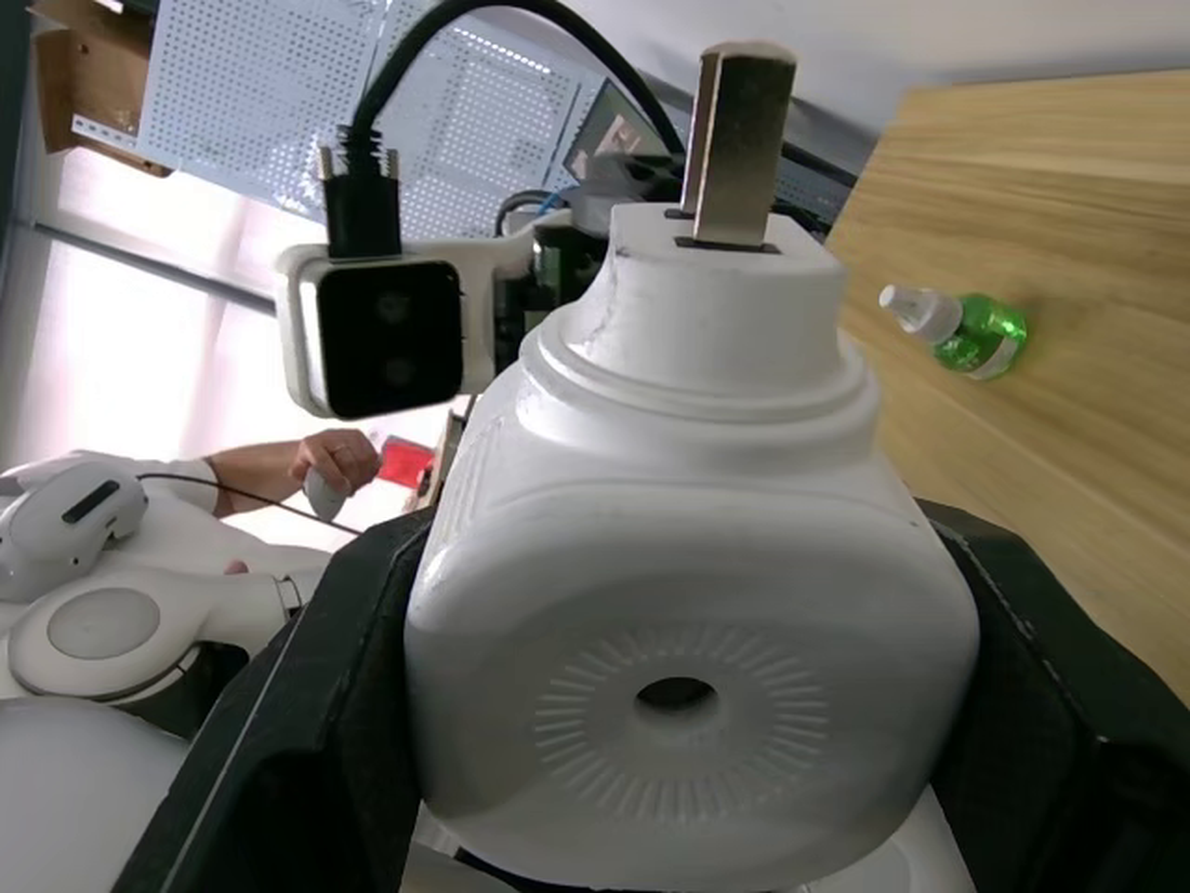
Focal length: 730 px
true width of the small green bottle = 4 cm
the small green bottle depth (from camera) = 40 cm
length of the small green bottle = 8 cm
